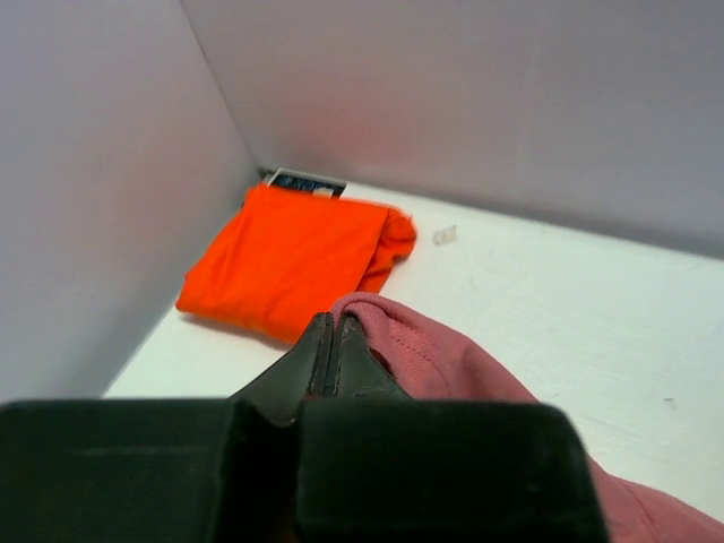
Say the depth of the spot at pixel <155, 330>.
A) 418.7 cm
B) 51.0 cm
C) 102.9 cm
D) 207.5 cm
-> B
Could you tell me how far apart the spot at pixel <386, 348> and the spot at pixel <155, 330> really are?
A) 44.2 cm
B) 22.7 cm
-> A
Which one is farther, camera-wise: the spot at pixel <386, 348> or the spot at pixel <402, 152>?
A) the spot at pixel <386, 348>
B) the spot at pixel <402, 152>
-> B
